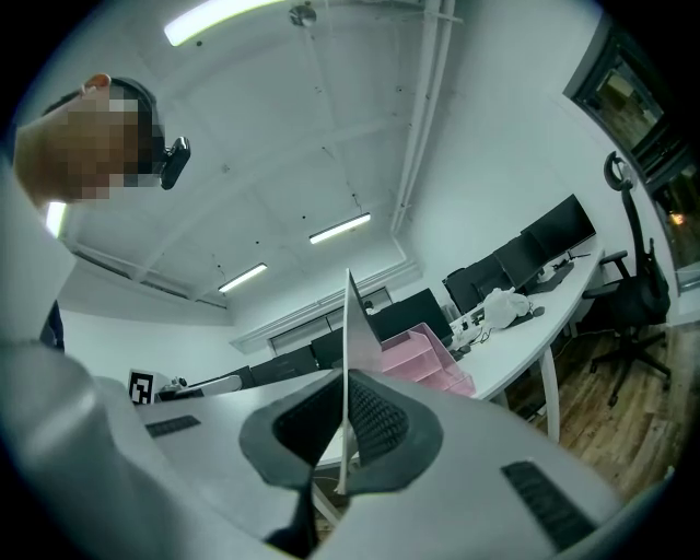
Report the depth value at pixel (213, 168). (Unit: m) About 1.449m from the camera.
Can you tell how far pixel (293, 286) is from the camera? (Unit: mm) It's 4004mm away.
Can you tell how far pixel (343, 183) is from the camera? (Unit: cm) 265.7cm.
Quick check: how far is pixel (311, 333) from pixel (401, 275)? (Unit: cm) It's about 279.2cm.
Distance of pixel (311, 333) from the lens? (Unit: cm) The camera is 414.2cm from pixel (311, 333).
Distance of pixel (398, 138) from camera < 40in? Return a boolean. false
